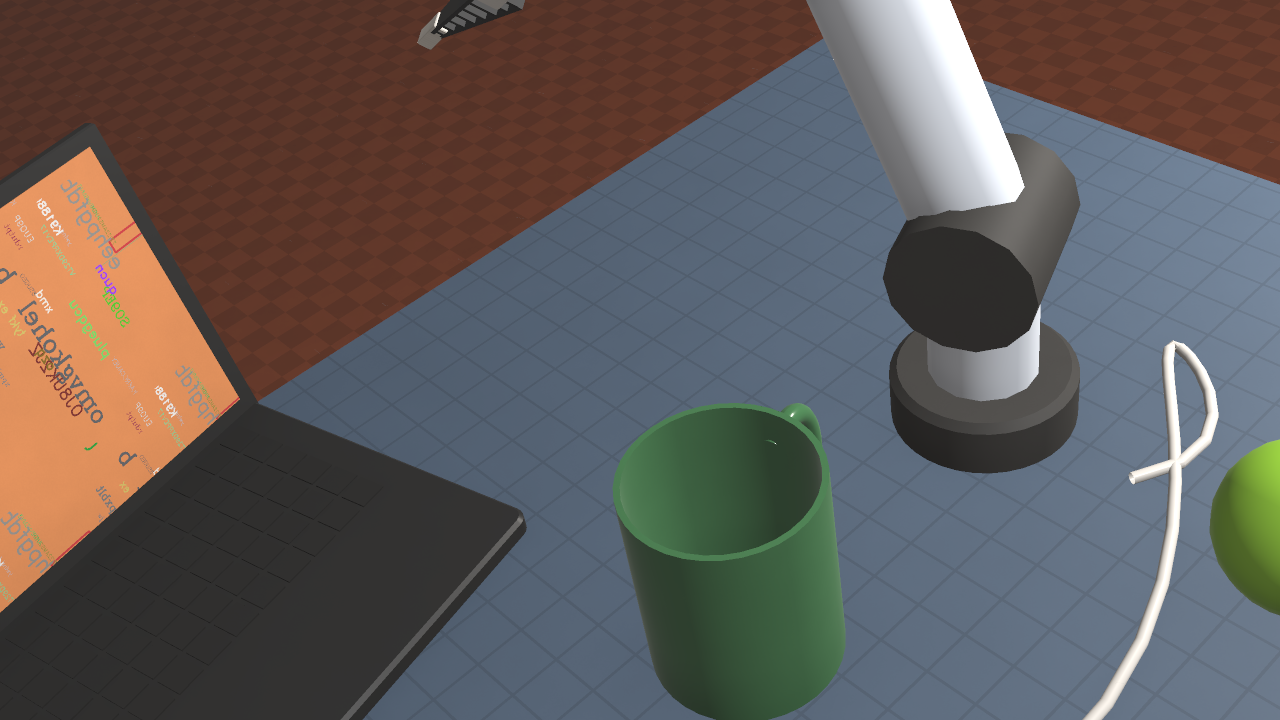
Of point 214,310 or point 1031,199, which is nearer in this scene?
point 1031,199

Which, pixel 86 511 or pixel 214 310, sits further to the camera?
pixel 214 310

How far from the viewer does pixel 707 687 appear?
0.638 meters

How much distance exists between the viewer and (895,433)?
0.769m

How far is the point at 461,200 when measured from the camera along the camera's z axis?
2.442 m

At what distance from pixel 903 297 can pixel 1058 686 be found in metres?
0.188

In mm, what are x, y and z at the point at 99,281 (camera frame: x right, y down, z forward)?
(-281, -41, 764)

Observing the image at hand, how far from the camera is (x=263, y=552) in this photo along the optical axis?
756mm

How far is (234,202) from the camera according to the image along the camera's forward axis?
254.7cm

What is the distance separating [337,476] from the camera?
791 millimetres

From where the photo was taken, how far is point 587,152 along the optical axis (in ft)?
8.180

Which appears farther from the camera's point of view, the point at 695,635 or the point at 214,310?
the point at 214,310

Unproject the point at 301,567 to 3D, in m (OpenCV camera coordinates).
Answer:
(-0.171, 0.105, 0.744)

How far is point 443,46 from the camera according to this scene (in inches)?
112.57

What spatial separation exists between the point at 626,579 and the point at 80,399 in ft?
0.984

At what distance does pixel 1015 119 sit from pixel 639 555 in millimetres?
503

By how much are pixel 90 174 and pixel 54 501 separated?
0.169 m
